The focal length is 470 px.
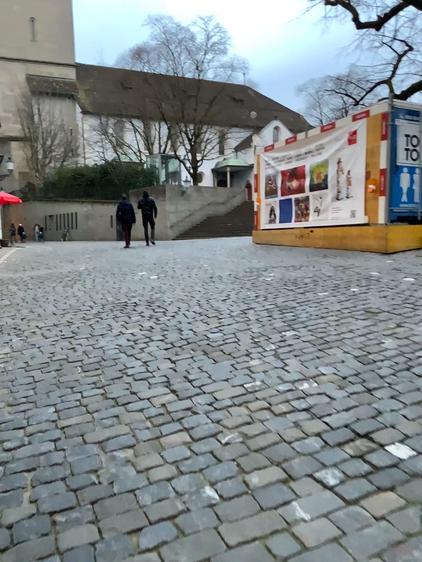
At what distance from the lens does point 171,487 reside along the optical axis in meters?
2.08

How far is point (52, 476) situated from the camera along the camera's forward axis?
2205 millimetres

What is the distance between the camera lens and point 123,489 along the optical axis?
2.09m

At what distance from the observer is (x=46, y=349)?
13.6 feet

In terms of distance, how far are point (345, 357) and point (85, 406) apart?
6.30 ft

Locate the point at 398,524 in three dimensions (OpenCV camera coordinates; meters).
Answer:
(0.73, 0.97, 1.80)

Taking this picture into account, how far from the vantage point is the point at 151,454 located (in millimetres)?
2357

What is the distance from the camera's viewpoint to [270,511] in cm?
191

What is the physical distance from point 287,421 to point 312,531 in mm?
870

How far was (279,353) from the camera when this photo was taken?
3.73m

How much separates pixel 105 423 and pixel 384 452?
151cm

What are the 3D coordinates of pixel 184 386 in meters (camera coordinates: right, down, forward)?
(-0.17, 0.76, 3.19)

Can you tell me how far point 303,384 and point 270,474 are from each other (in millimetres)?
1037

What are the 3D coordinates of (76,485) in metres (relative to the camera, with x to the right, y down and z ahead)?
(-0.61, 0.96, 2.13)

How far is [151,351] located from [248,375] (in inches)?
39.8

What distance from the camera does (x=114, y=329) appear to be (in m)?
4.67

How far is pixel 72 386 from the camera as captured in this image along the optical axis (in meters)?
3.27
